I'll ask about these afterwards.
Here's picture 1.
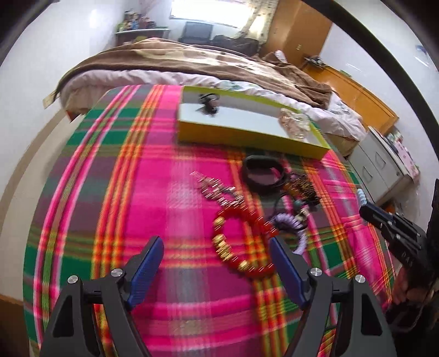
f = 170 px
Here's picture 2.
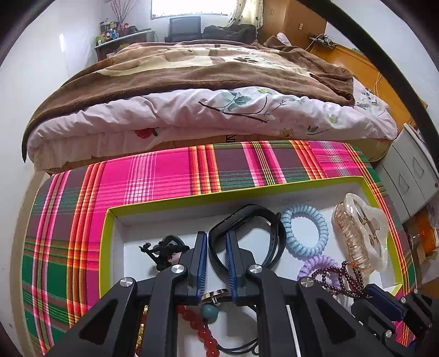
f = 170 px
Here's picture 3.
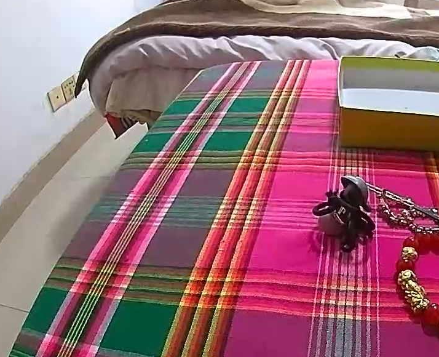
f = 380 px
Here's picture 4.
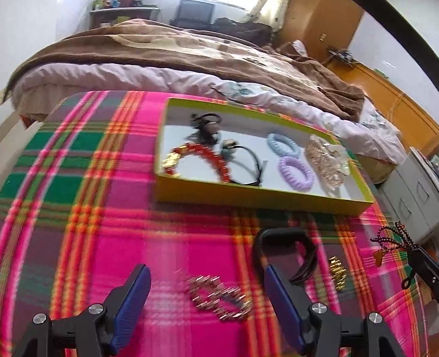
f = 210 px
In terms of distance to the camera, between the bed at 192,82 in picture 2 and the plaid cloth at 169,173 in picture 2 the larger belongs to the bed.
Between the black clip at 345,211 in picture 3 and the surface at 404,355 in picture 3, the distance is 9 cm.
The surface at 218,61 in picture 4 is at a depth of 77 cm.
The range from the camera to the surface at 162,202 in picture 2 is 12 cm.
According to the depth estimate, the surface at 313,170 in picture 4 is 29 cm from the camera.
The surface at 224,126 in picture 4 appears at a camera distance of 30 cm.
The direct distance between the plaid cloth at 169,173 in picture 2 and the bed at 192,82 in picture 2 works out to 40 cm.
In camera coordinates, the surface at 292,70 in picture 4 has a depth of 132 cm.
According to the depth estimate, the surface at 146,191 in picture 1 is 17 cm from the camera.
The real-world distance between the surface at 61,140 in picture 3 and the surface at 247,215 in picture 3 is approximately 153 cm.
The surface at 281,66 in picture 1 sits 144 cm from the camera.
